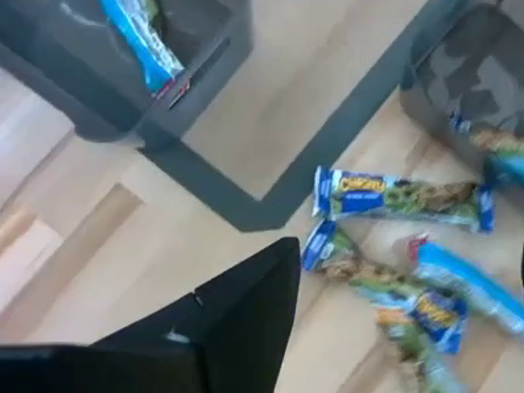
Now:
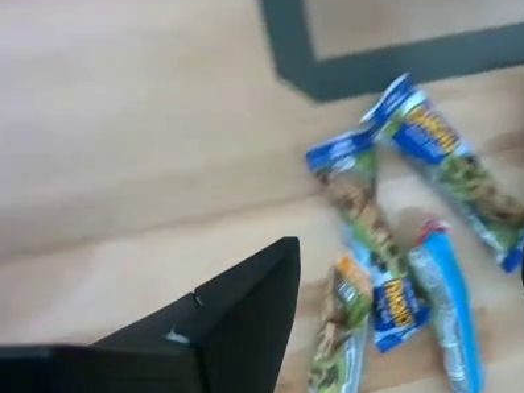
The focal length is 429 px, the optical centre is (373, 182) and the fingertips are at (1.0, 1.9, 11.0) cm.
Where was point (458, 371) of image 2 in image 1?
[515, 323]
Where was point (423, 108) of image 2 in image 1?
[345, 178]
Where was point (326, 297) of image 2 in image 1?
[387, 348]
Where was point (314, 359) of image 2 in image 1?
out of view
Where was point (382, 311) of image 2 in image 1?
[429, 325]
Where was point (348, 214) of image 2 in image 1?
[353, 280]
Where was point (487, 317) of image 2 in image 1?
[508, 272]
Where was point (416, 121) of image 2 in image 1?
[347, 189]
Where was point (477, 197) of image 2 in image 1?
[425, 201]
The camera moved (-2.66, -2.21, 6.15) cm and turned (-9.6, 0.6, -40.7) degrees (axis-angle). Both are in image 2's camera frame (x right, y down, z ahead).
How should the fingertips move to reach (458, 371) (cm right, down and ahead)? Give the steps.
In image 1: (515, 323)
Lens distortion: small
Corrected for the turn = (515, 323) rotated by (9.6, -0.6, 40.7) degrees = (407, 305)
Shift in y = 305 - 371 = -66 px
Pixels from centre = 305 - 182 = 123 px
Depth = (focal length * move down - pixels from centre * move ahead) / shift = (429 * (-2.21) - 123 * 6.15) / (-66) = (-948.09 - 756.45) / (-66) = -1704.54 / (-66) = 25.8 cm
Right of the camera ≈ 5.2 cm
Down from the camera ≈ 11.5 cm
From the fingertips = (right, down, depth) - fingertips = (5.2, 11.5, 25.8) - (1.0, 1.9, 11.0) = (4.2, 9.6, 14.8) cm
Between the fingers? no
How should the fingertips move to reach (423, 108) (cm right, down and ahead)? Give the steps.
In image 1: (345, 178)
Lens distortion: small
Corrected for the turn = (345, 178) rotated by (9.6, -0.6, 40.7) degrees = (375, 92)
Shift in x = 375 - 423 = -48 px
Pixels from centre = 375 - 373 = 2 px
Depth = (focal length * move right - pixels from centre * move ahead) / shift = (429 * (-2.66) - 2 * 6.15) / (-48) = (-1141.14 - 12.3) / (-48) = -1153.44 / (-48) = 24.0 cm
Right of the camera = (x - centre x) * depth / focal length = (423 - 373) * 24.0 / 429 = 2.8 cm
Down from the camera = (y - centre y) * depth / focal length = (108 - 182) * 24.0 / 429 = -4.1 cm
From the fingertips = (right, down, depth) - fingertips = (2.8, -4.1, 24.0) - (1.0, 1.9, 11.0) = (1.8, -6.0, 13.0) cm
Between the fingers? no
